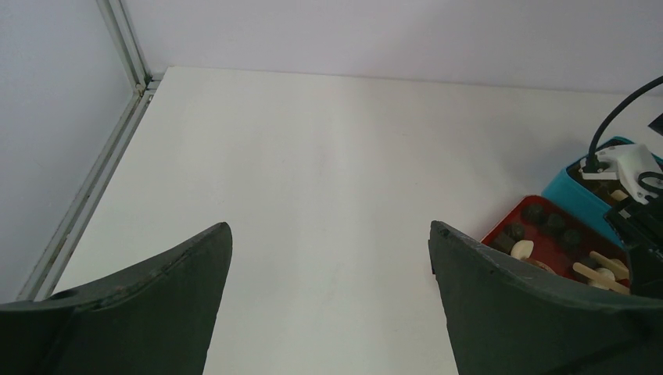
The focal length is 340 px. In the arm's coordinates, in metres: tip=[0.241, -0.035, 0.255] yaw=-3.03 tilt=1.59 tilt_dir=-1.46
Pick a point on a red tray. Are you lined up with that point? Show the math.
Red tray: pixel (549, 253)
Going straight down, the gripper lands at: (309, 367)
Error right in the image ≈ 0.319 m
Error up in the image ≈ 0.145 m
Image right, in the arm's axes = (cos(yaw), sin(yaw)) = (cos(-3.03), sin(-3.03)) = (-0.994, -0.111)
Image up, in the arm's axes = (-sin(yaw), cos(yaw)) = (0.111, -0.994)
Move = error right × image right + error up × image up = 0.319 × (-0.994, -0.111) + 0.145 × (0.111, -0.994) = (-0.301, -0.180) m
Target = tip + move = (0.241, -0.035) + (-0.301, -0.180) = (-0.060, -0.215) m
Length of the move = √((-0.301)² + (-0.180)²) = 0.351 m
Lined up (within 0.02 m)? 0.351 ≥ 0.02, so no
